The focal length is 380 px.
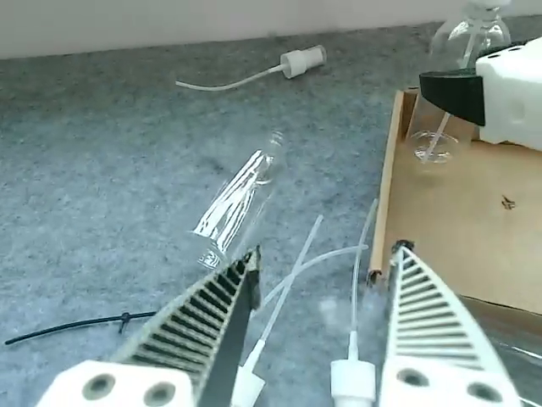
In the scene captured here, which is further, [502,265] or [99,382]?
[502,265]

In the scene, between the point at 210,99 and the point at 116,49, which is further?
the point at 116,49

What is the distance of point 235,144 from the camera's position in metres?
0.322

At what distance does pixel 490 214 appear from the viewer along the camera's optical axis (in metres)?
0.255

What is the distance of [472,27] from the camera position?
207 millimetres

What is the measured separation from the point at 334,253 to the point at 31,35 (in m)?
0.422

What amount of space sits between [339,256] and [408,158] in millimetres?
100

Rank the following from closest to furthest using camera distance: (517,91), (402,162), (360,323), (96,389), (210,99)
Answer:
(96,389), (517,91), (360,323), (402,162), (210,99)

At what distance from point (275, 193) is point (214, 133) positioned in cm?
8.9

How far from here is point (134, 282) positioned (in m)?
0.254

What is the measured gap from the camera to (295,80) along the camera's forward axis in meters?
0.367

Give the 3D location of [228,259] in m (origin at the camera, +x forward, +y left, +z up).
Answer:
(0.255, 0.027, -0.037)

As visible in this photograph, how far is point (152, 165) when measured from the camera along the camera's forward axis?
31.8 centimetres

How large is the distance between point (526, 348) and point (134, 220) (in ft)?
0.826

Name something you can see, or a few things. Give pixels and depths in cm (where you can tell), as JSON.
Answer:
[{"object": "uncapped bottle", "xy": [237, 198], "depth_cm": 25.4}, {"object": "box", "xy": [449, 213], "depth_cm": 25.8}, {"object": "black cable tie", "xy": [75, 325]}]

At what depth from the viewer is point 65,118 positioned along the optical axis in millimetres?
369

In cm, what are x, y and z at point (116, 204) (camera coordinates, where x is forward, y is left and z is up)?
(29.6, 11.8, -0.1)

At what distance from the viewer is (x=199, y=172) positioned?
30.8 cm
